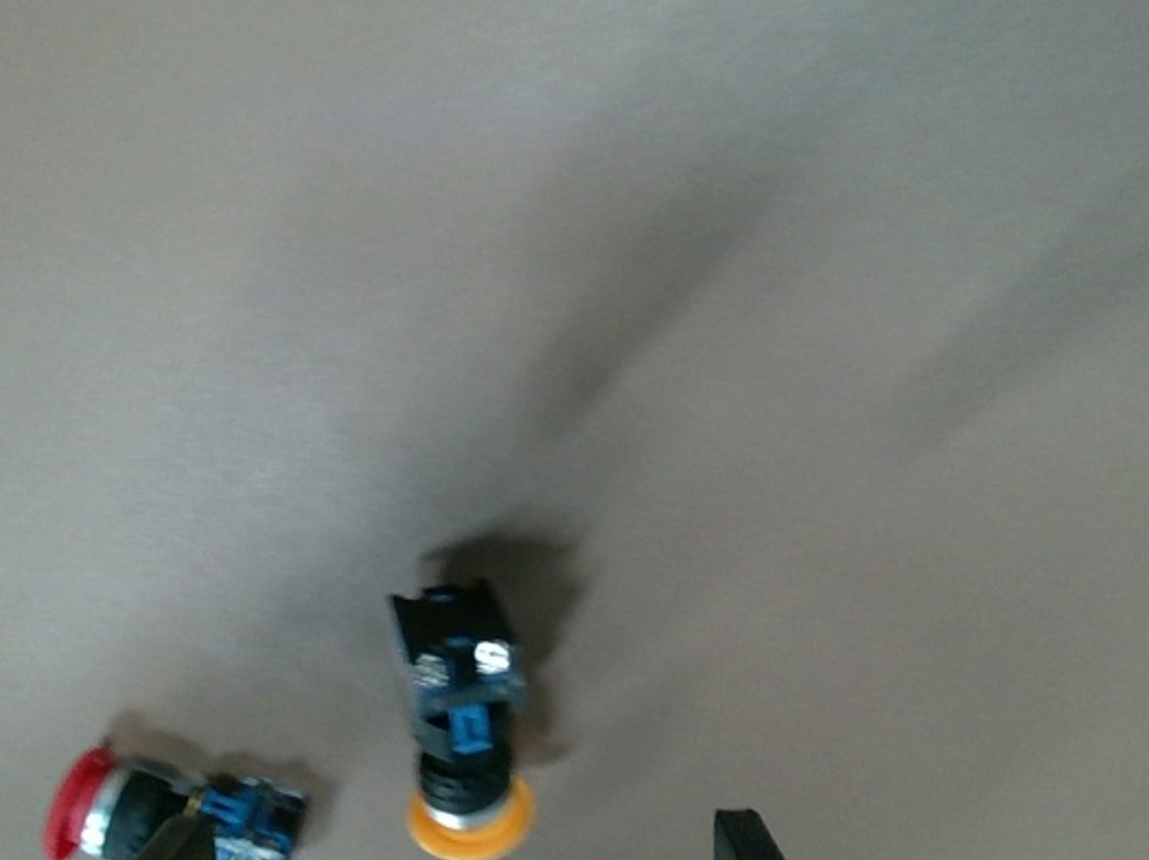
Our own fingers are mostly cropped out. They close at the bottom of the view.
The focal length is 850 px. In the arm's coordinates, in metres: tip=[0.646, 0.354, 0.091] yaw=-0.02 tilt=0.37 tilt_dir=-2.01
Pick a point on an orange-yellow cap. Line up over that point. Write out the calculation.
Orange-yellow cap: pixel (476, 845)
Spot straight below the gripper: (518, 631)
Offset right in the picture ≈ -0.013 m
Offset up in the picture ≈ -0.071 m
Picture right, in the arm's axes = (cos(yaw), sin(yaw)) = (cos(-0.02), sin(-0.02)) = (1.000, -0.020)
Picture up, in the arm's axes = (-sin(yaw), cos(yaw)) = (0.020, 1.000)
Move = offset right · picture right + offset up · picture up = -0.013 · (1.000, -0.020) + (-0.071) · (0.020, 1.000) = (-0.014, -0.071) m
New position = tip + move = (0.646, 0.354) + (-0.014, -0.071) = (0.632, 0.283) m
Distance to move = √((-0.014)² + (-0.071)²) = 0.072 m
Already lined up (within 0.02 m)? 0.072 ≥ 0.02, so no
